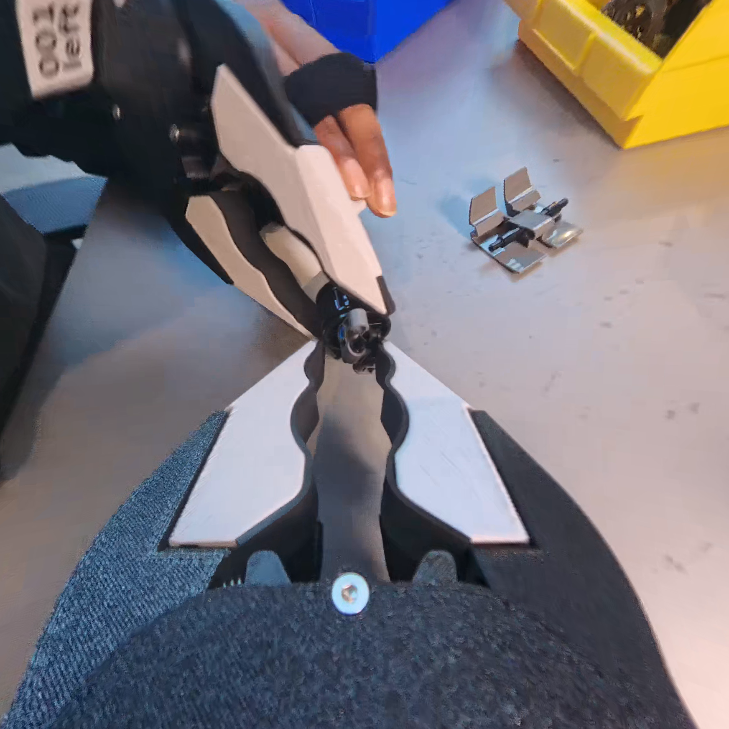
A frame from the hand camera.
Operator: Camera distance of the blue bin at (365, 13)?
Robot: Looks like 29.6 centimetres.
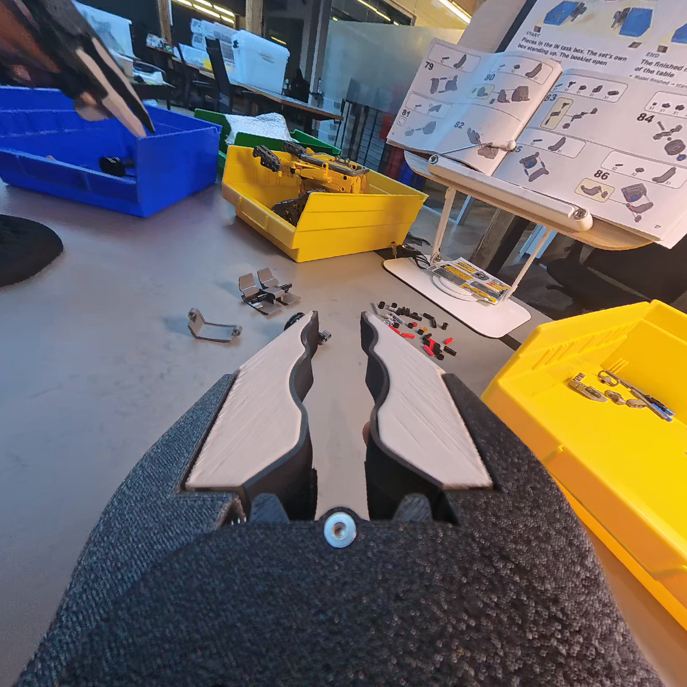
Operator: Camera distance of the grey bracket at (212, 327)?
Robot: Looks like 28.3 centimetres.
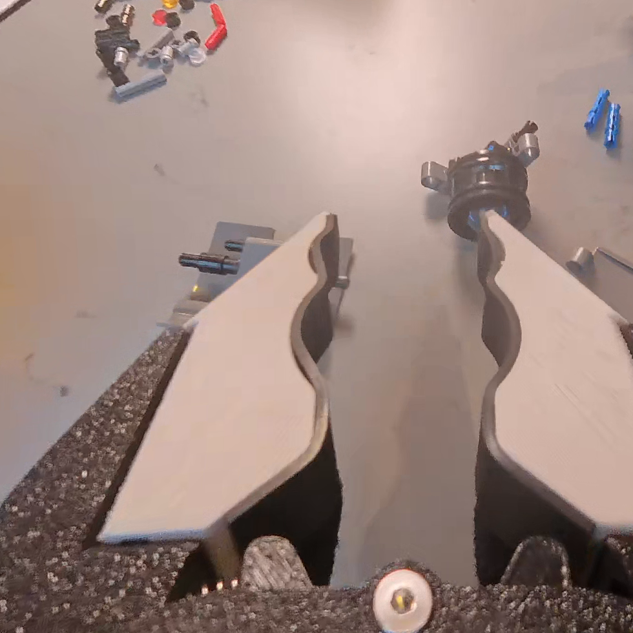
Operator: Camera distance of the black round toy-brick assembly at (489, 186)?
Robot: Looks like 16.9 centimetres.
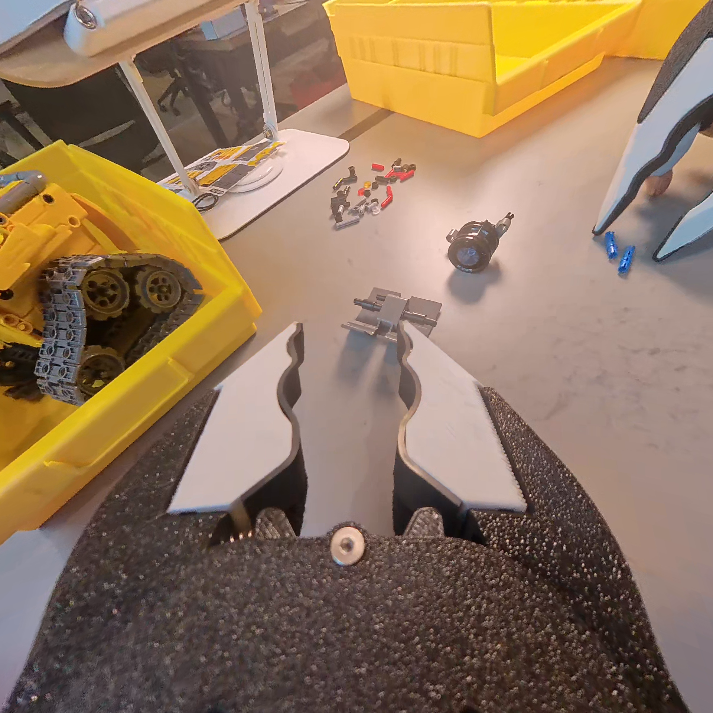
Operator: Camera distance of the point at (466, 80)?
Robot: Looks like 29.4 centimetres.
